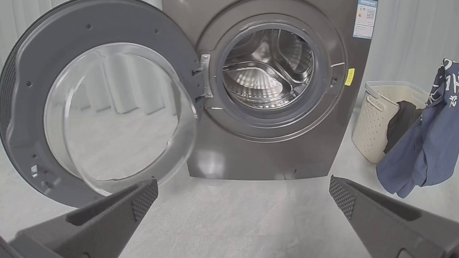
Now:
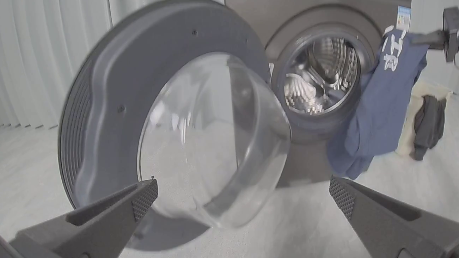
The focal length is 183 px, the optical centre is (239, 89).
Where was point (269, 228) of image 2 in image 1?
[209, 218]
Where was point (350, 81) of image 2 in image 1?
[309, 76]
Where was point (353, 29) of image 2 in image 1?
[298, 20]
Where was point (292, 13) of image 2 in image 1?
[225, 4]
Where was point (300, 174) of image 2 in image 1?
[249, 170]
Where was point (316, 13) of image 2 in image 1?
[254, 3]
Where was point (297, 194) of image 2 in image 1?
[246, 189]
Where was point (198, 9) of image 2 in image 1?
[92, 7]
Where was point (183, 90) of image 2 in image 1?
[76, 72]
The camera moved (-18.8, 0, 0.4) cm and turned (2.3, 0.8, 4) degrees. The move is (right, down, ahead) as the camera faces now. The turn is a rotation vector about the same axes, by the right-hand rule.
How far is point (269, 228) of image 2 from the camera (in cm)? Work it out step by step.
Match in image 1: (209, 218)
Lens distortion: too large to triangulate
Estimated depth ≈ 54.4 cm
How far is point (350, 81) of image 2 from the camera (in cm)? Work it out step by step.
Match in image 1: (309, 76)
Lens distortion: too large to triangulate
Estimated depth ≈ 59.1 cm
